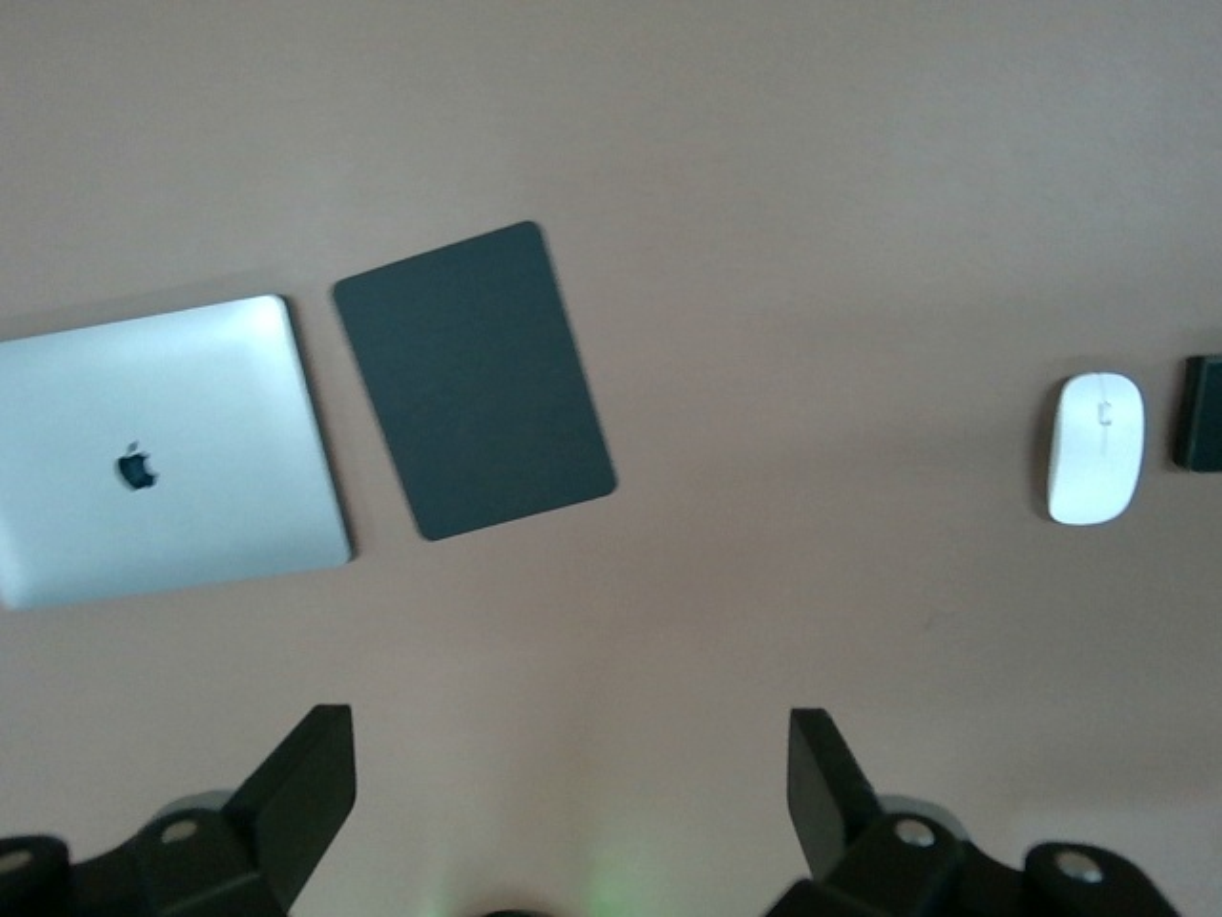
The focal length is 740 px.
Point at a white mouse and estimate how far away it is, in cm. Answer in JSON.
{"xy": [1100, 411], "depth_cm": 51.4}
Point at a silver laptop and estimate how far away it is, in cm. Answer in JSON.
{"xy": [163, 459], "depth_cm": 56.8}
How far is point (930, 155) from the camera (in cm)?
50.0
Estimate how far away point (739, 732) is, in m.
0.619
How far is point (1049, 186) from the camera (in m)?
0.502
